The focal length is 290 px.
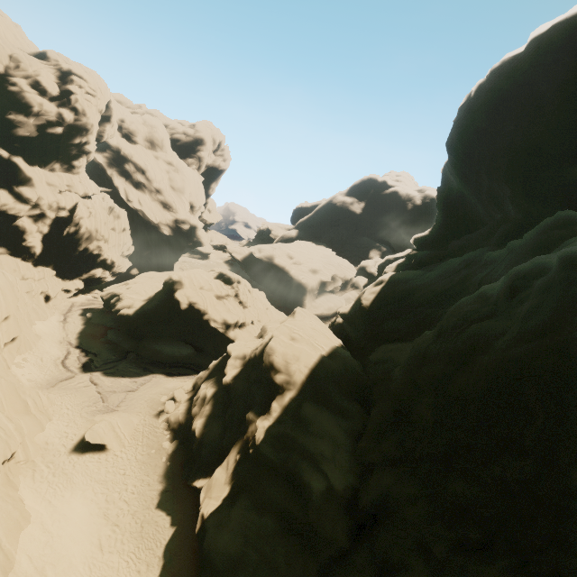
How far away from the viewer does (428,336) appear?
18688 mm

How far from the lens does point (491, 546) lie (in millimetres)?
11930

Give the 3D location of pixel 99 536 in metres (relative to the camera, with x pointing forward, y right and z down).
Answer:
(18.05, -11.82, 15.54)

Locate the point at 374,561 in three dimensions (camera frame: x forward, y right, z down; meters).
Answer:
(15.00, 4.48, 14.18)

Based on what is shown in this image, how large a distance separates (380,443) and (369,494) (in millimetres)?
3356

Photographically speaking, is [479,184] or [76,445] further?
[479,184]

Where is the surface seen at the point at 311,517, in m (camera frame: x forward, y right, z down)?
(16.22, 1.29, 12.90)

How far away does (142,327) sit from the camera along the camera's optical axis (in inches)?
1531

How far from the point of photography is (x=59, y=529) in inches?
682

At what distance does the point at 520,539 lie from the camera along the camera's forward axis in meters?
11.1

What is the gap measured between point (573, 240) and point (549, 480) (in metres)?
12.6

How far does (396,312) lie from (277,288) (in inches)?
1855

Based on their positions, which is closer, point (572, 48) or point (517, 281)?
point (517, 281)

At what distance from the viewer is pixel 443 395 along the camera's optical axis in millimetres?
14445

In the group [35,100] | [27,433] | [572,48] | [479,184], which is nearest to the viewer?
[27,433]

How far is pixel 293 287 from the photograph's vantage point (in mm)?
71438

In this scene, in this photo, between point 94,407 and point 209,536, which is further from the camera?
point 94,407

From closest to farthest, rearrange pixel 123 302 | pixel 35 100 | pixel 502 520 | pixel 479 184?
pixel 502 520
pixel 479 184
pixel 123 302
pixel 35 100

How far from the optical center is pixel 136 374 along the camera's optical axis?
112 ft

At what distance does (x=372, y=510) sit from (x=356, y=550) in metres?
2.17

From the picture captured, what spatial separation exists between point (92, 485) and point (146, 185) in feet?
217

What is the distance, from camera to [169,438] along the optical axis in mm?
25594

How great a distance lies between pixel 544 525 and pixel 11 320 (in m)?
43.6
